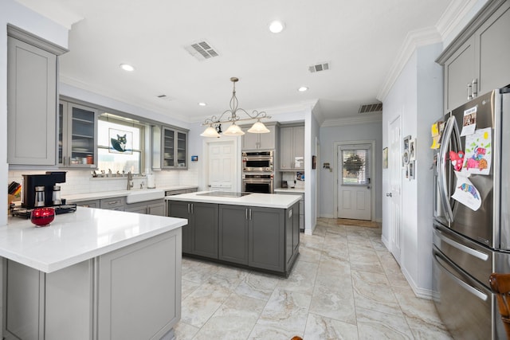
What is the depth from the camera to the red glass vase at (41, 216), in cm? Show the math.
Edge pixels: (30, 216), (54, 216)
Actual size across the line of sight ≈ 16.6 cm
Size in the image = 54 - 30 = 24 px
Focal length ≈ 210 px
Distance = focal length × actual size / size in the image = 210 × 16.6 / 24 = 145.3 cm
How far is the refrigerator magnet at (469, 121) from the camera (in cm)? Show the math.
Edge pixels: (471, 107), (467, 135)
Actual size across the line of sight ≈ 19.2 cm
Size in the image = √((471 - 467)² + (135 - 107)²) = 28 px
Distance = focal length × actual size / size in the image = 210 × 19.2 / 28 = 144.0 cm
